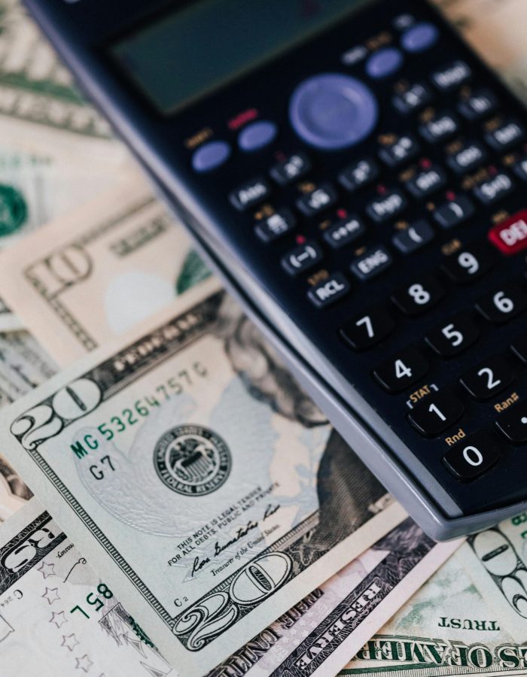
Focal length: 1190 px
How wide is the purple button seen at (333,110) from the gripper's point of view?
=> around 21 mm
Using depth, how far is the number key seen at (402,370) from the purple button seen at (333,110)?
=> around 70 mm
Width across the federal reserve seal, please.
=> around 18 mm
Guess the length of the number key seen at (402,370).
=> around 11 mm
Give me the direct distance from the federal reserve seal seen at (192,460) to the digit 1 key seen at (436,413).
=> around 60 mm
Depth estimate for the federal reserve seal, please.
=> around 276 mm
